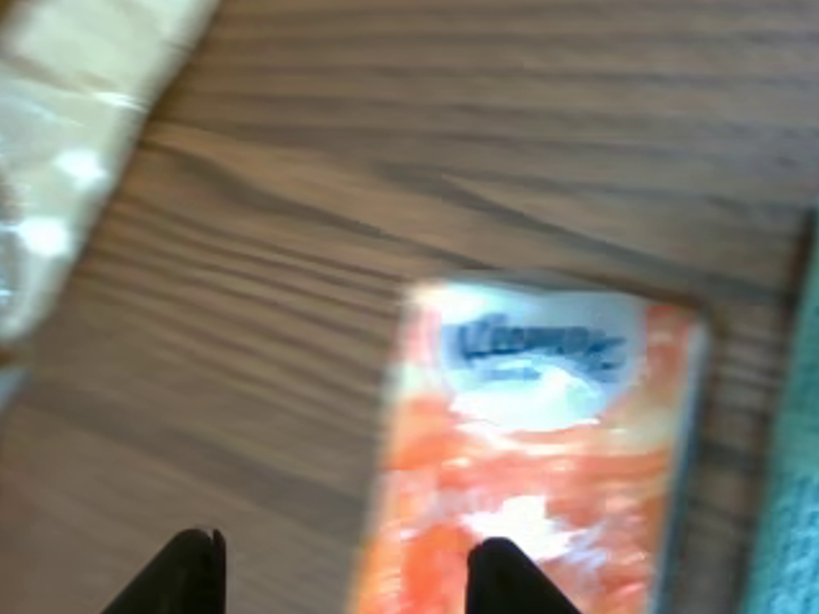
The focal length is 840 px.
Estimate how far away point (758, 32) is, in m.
0.153
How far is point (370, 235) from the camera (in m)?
0.185
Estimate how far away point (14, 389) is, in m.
0.229
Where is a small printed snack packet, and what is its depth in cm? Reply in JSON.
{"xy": [545, 381], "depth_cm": 13.9}
